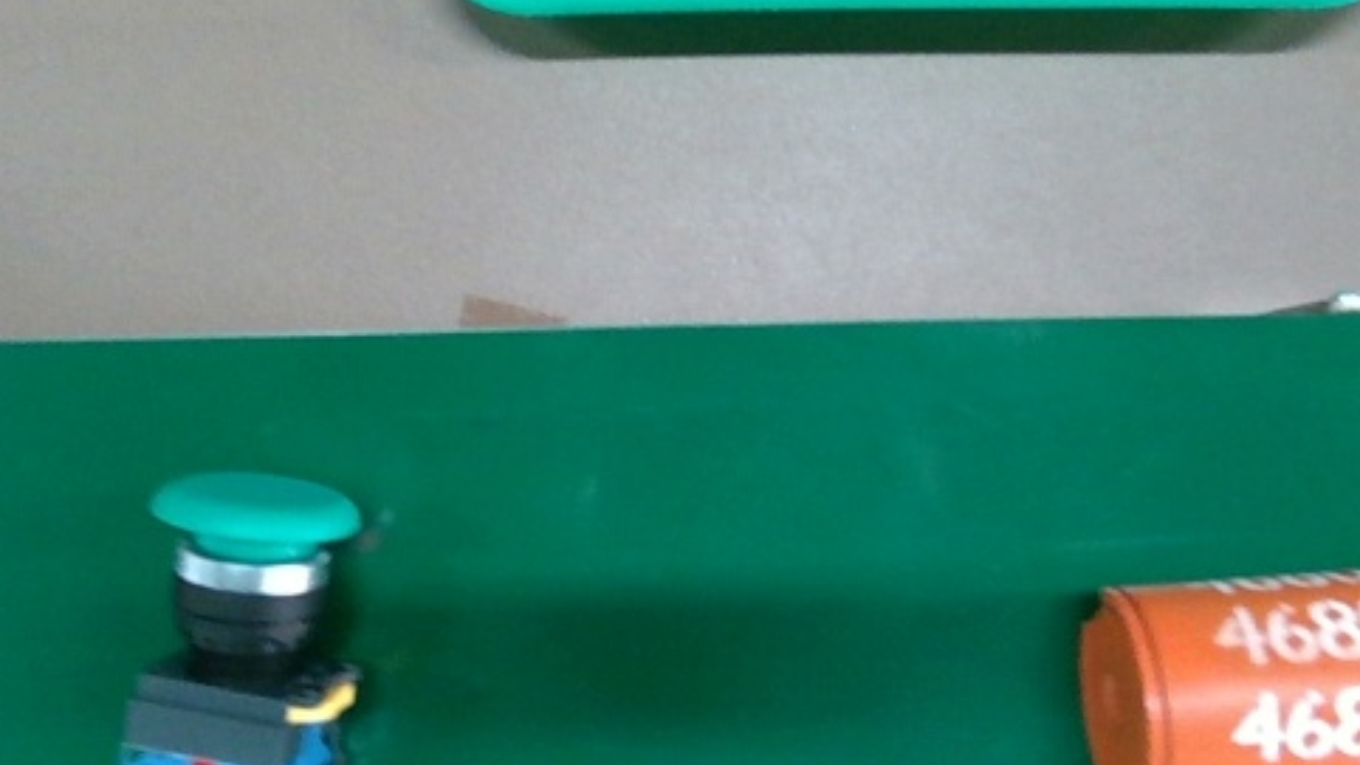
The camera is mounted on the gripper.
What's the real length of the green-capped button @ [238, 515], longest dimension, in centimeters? Roughly 3.9 cm.
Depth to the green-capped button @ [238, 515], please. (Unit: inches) It's 8.7 in away.
